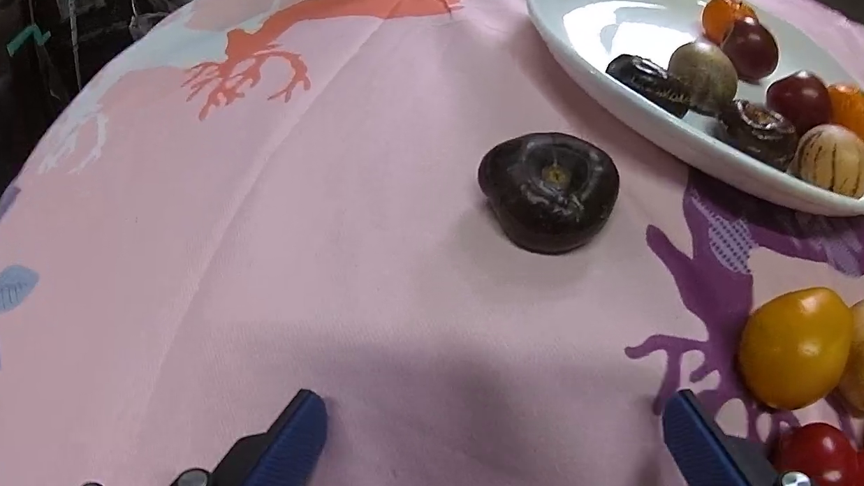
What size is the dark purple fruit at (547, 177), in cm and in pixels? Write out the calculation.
Physical size: about 4.3 cm
Edges: (526, 135), (583, 245)
Size in pixels = sqrt((583 - 526)^2 + (245 - 135)^2) = 124 px
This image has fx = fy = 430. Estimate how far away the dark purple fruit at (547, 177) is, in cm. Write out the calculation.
Depth = focal length * physical size / size in pixels = 430 * 4.3 / 124 = 14.9 cm
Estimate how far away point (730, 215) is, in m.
0.161
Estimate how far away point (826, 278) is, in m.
0.149
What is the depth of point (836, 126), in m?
0.147
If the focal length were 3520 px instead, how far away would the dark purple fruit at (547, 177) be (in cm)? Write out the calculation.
Depth = focal length * physical size / size in pixels = 3520 * 4.3 / 124 = 122.1 cm
